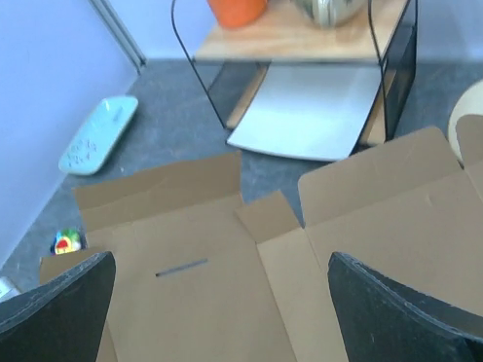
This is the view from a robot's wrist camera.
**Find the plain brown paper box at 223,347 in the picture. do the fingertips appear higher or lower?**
higher

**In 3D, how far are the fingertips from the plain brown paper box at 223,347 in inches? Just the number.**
11.3

